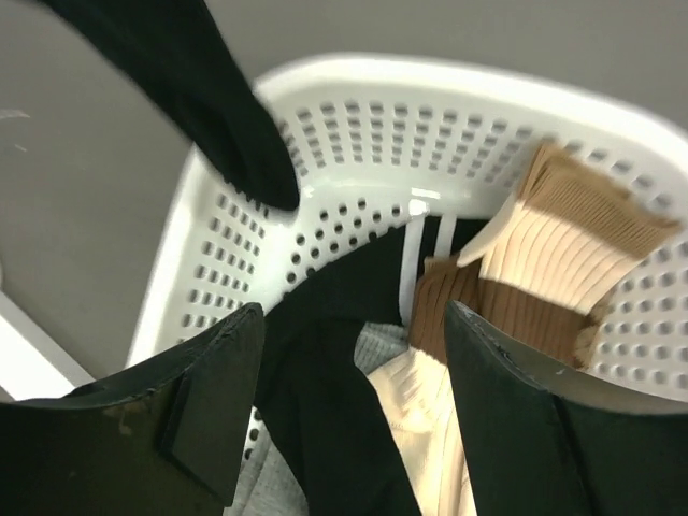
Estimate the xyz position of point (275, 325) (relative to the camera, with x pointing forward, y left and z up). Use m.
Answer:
(0.238, 0.042, -0.038)

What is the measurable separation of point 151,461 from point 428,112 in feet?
0.583

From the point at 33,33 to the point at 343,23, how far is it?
21.4cm

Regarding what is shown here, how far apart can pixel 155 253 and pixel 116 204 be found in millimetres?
42

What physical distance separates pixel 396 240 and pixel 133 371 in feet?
0.587

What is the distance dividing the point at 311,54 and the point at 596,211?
7.76 inches

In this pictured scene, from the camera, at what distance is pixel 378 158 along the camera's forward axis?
0.243 metres

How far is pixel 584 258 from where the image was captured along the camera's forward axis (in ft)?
0.728

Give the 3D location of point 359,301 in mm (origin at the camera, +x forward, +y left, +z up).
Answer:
(226, -5, -23)

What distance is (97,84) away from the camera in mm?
281

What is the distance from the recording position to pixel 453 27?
272 mm

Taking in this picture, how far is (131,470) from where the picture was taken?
0.063 meters

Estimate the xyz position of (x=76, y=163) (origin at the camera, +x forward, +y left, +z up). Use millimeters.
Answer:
(276, 181, 63)

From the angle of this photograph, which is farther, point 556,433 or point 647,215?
point 647,215

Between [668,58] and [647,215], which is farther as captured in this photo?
[668,58]

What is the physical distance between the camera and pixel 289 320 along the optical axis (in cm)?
23.7

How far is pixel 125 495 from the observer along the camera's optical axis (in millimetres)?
65

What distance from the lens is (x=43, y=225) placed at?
10.75 inches

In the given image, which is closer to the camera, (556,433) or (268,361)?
(556,433)

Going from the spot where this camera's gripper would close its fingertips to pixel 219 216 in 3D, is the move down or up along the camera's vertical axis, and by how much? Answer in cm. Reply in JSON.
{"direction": "up", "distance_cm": 3.9}

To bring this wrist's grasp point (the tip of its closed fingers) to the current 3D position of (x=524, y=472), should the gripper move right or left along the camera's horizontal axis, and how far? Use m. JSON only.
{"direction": "right", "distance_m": 0.032}

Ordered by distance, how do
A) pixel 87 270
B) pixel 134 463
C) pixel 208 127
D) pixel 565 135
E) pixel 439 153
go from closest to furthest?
pixel 134 463, pixel 208 127, pixel 565 135, pixel 439 153, pixel 87 270

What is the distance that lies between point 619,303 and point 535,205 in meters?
0.073

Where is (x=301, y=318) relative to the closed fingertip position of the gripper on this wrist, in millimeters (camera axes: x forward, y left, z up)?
(87, 28, -15)

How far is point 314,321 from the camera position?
23.4 centimetres

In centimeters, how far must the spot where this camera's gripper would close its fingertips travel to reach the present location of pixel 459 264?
9.2

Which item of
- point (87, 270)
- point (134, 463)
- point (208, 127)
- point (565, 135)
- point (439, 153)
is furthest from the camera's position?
point (87, 270)
